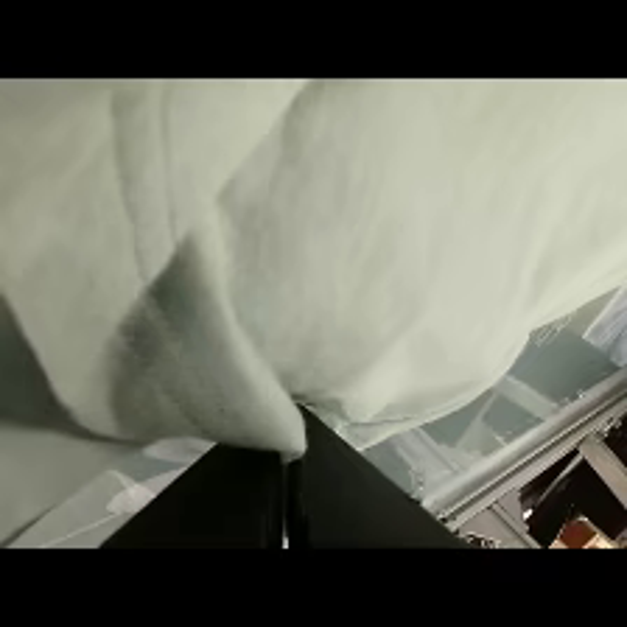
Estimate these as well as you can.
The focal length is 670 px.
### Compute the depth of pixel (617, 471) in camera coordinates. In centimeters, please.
I'd say 60.1 centimeters.

